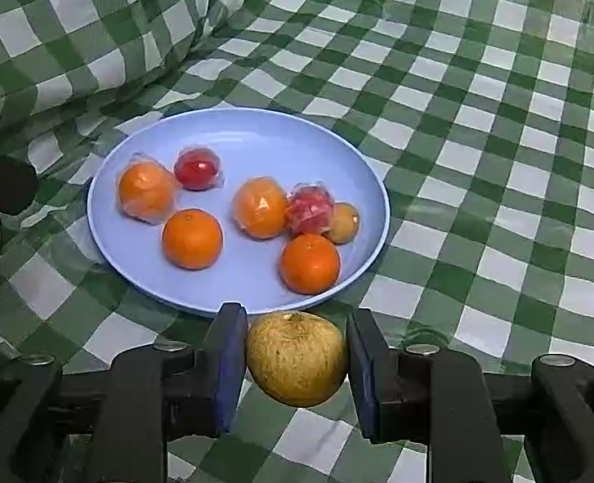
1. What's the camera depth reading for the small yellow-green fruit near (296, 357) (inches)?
5.2
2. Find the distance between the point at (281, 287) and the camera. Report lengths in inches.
14.8
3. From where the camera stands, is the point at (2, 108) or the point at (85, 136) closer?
point at (2, 108)
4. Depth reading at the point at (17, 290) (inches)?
13.1
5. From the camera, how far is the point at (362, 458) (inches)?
11.9
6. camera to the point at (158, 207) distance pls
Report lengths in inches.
15.5
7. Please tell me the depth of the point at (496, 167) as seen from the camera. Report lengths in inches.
18.9
